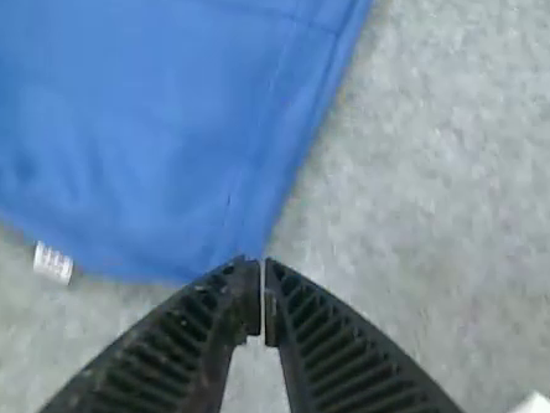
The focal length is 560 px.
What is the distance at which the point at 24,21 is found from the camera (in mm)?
212

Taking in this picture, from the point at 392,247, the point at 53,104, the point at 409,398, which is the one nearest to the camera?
the point at 409,398

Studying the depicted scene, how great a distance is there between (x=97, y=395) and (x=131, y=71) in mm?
156

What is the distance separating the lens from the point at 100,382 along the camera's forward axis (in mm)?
92

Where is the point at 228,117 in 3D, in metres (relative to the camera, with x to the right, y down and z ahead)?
(-0.019, -0.036, 0.228)

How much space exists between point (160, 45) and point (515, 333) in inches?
8.04

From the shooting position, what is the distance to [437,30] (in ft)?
0.777

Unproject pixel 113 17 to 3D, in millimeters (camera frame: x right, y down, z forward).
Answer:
(-61, -72, 216)

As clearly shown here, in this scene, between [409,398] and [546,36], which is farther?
[546,36]

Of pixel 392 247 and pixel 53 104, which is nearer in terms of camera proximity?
pixel 53 104

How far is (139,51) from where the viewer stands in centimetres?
21.9

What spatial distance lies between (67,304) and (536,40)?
22.8cm

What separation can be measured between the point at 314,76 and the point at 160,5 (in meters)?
0.066

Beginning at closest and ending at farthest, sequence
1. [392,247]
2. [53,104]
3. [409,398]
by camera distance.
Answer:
1. [409,398]
2. [53,104]
3. [392,247]

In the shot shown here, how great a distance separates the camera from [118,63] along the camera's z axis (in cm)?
21.8

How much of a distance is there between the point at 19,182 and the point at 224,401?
4.83 inches

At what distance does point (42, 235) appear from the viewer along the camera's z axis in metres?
0.224

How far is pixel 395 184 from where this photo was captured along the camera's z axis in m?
0.243

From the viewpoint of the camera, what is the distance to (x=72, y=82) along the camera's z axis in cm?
21.7

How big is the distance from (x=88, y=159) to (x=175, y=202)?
0.037 meters

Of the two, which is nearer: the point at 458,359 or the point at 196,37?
the point at 196,37

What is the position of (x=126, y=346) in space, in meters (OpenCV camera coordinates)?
(-0.026, 0.025, 0.101)

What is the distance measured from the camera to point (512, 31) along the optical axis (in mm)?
242
